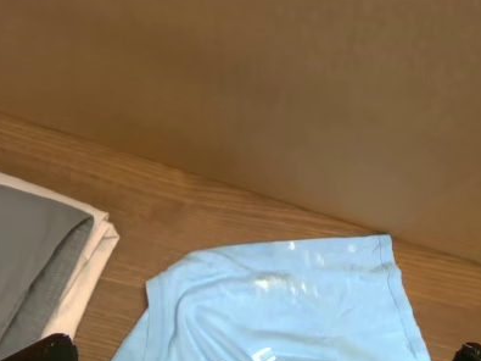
Where would you grab the brown board at x=440, y=117, its left or right side, to pull it in toward the middle of the image? -> left
If a printed copy of the photo were rotated by 180 degrees twice, where would the brown board at x=440, y=117 be, right or left? -> right
